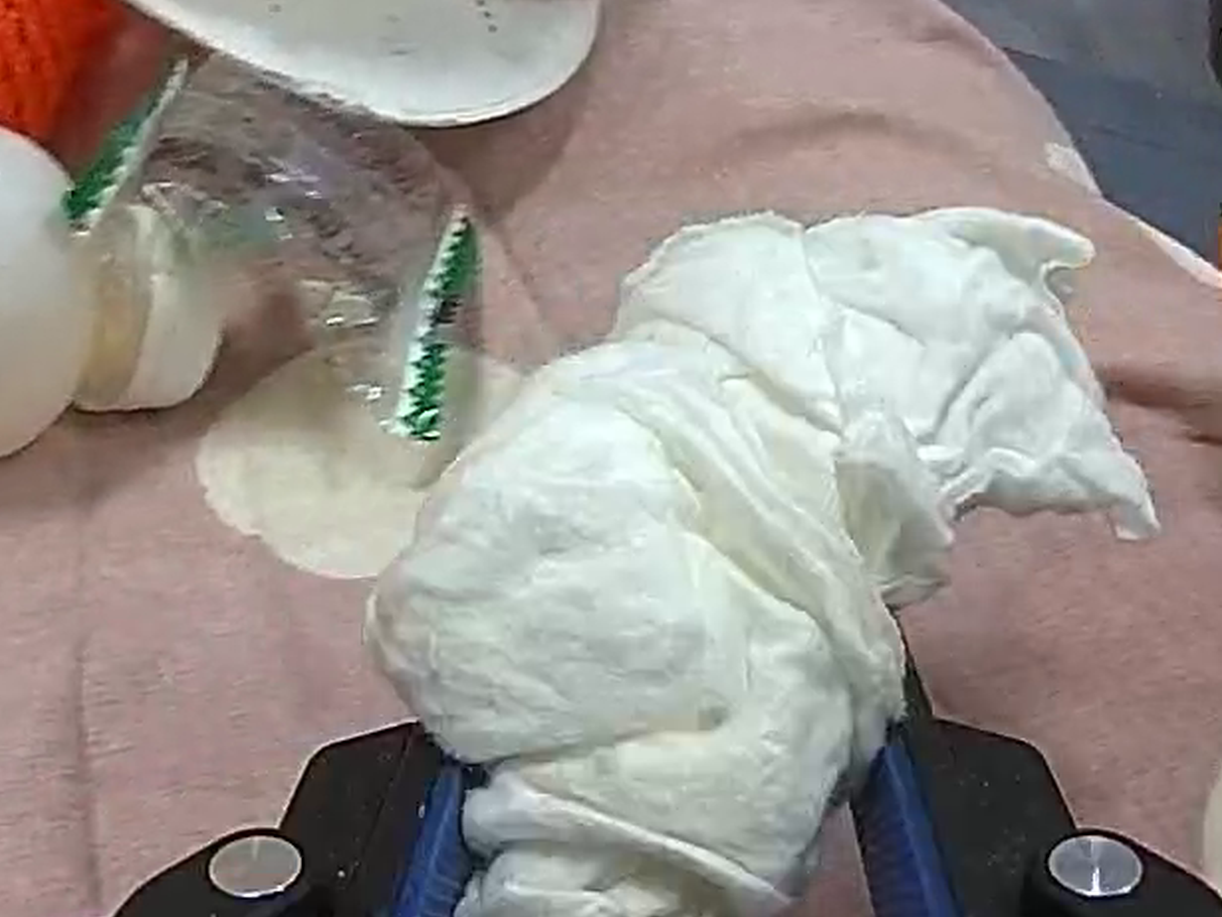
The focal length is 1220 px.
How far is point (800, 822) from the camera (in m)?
0.091
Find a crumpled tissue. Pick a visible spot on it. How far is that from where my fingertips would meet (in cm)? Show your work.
Where the fingertips would meet: at (682, 654), depth ≈ 13.1 cm
Crumpled tissue: at (721, 550), depth ≈ 9.7 cm
Forward = object depth − fingertip depth = 9.7 − 13.1 = -3.4 cm
Right of the fingertips ≈ 0.3 cm
Down from the fingertips ≈ -1.8 cm
Total distance = √(forward² + right² + down²) = √((-3.4)² + 0.3² + (-1.8)²) = 3.9 cm
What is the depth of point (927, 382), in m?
0.105
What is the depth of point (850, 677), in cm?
9.7
